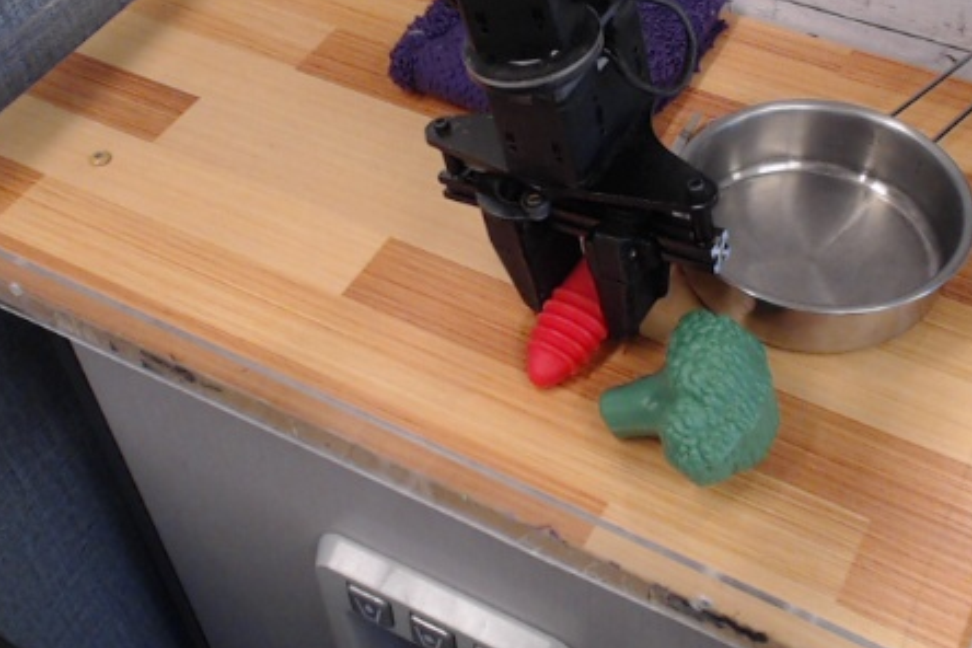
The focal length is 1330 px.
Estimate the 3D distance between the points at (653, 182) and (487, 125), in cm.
6.6
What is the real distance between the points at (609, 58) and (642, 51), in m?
0.019
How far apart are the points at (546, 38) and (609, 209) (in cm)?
7.0
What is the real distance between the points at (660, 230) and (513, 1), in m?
0.087
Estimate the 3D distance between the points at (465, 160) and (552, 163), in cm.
5.4
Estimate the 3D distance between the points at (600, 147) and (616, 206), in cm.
2.5
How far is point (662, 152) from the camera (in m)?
0.395
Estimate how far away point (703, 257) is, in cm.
39.0
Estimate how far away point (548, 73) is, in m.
0.359
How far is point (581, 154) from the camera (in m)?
0.384
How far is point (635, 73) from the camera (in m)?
0.400
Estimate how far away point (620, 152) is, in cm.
39.9
